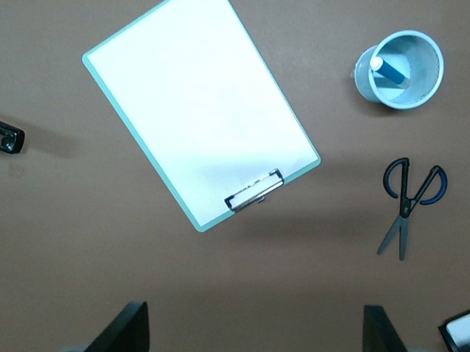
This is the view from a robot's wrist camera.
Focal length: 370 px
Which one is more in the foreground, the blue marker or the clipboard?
Comparing the blue marker with the clipboard, the nearer to the camera is the blue marker.

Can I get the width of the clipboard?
The width of the clipboard is 22.1 centimeters.

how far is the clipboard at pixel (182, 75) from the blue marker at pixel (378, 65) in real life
The straight-line distance between the blue marker at pixel (378, 65) and the clipboard at pixel (182, 75) is 27.5 centimeters.

